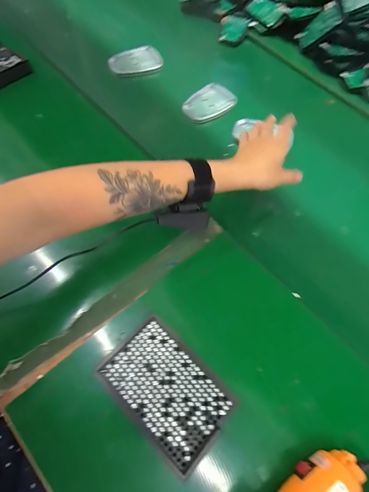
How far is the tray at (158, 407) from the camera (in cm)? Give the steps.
Edge pixels: (118, 348), (207, 448)
True size ≈ 14.5 cm
Apparent size = √((207 − 118)² + (448 − 348)²) = 134 px
Focal length ≈ 270 px
Distance = focal length × true size ÷ apparent size = 270 × 14.5 ÷ 134 = 29.2 cm
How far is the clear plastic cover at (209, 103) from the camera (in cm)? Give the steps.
Edge pixels: (188, 117), (229, 90)
True size ≈ 9.5 cm
Apparent size = √((229 − 188)² + (117 − 90)²) = 49 px
Distance = focal length × true size ÷ apparent size = 270 × 9.5 ÷ 49 = 52.3 cm
